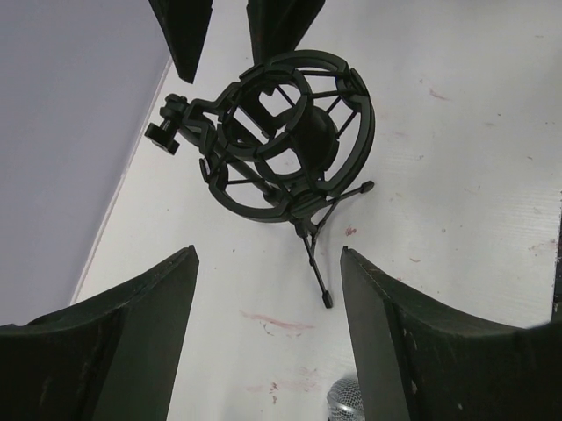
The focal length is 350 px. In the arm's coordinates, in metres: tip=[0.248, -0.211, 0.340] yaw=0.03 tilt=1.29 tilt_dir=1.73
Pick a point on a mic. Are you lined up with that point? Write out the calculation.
Mic: pixel (344, 395)
Where the gripper would land if lowered straight down: (382, 321)
Error right in the image ≈ -0.043 m
Error up in the image ≈ -0.080 m
Image right, in the arm's axes = (cos(yaw), sin(yaw)) = (cos(0.03), sin(0.03)) = (1.000, 0.030)
Image up, in the arm's axes = (-sin(yaw), cos(yaw)) = (-0.030, 1.000)
Move = error right × image right + error up × image up = -0.043 × (1.000, 0.030) + (-0.080) × (-0.030, 1.000) = (-0.041, -0.081) m
Goal = tip + move = (0.248, -0.211) + (-0.041, -0.081) = (0.207, -0.292) m
Distance to move = √((-0.041)² + (-0.081)²) = 0.091 m
Lined up (within 0.02 m)? 0.091 ≥ 0.02, so no
